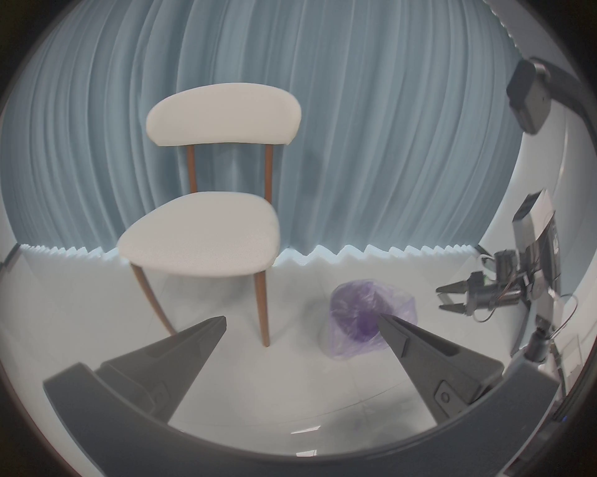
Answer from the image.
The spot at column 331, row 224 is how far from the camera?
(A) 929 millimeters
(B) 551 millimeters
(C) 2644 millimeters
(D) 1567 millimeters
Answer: A
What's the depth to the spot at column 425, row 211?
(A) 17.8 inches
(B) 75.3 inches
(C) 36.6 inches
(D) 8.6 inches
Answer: C
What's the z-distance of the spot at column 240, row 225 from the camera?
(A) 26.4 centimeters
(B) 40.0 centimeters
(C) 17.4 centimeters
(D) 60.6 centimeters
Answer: B
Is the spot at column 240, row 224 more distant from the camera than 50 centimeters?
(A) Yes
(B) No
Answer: B
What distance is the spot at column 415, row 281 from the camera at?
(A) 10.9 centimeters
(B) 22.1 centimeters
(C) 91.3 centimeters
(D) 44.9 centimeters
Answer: C
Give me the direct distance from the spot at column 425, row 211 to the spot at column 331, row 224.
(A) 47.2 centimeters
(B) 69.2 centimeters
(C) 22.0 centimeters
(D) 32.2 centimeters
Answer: B
